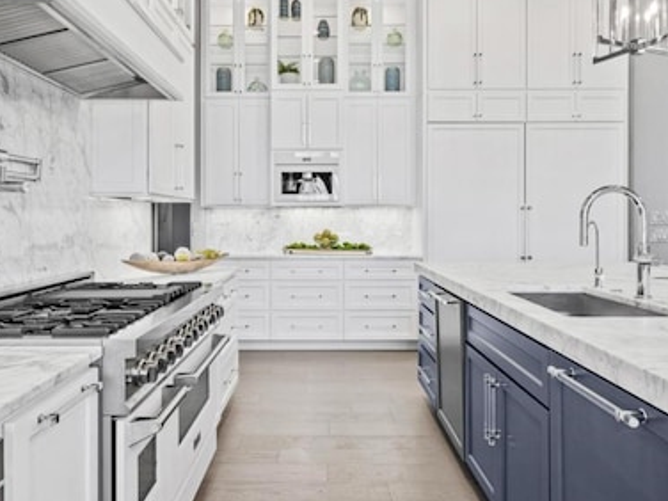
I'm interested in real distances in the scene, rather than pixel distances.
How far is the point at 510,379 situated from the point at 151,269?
7.26ft

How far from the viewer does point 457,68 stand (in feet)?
17.8

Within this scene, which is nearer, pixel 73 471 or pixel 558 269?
pixel 73 471

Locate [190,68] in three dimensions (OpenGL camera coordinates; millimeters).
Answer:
(-774, 987, -3407)

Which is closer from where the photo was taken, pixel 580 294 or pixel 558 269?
pixel 580 294

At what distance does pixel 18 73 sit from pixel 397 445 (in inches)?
96.0

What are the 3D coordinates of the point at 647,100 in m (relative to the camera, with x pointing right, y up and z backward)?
(2.77, 1.33, -5.60)

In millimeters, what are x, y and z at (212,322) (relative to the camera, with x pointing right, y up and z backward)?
(-526, -310, -2758)

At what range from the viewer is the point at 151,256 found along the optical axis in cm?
372

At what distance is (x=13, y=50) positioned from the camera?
2.13 metres

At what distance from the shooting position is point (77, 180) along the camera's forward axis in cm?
299

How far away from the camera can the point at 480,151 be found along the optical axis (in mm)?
5453

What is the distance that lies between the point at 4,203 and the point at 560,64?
4.67m

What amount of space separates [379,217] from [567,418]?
4.51 meters

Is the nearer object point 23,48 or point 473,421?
point 23,48

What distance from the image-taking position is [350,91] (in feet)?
18.8

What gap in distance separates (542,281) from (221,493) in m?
1.67

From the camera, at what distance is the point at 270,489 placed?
2785 mm

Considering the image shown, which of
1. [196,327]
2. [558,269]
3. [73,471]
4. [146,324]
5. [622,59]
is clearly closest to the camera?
[73,471]

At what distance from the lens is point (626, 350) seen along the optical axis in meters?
1.33

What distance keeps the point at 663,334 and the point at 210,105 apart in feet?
15.8

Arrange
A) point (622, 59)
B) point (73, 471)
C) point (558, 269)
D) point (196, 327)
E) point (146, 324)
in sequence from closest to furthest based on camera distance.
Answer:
point (73, 471), point (146, 324), point (196, 327), point (558, 269), point (622, 59)

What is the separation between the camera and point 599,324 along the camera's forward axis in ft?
5.48
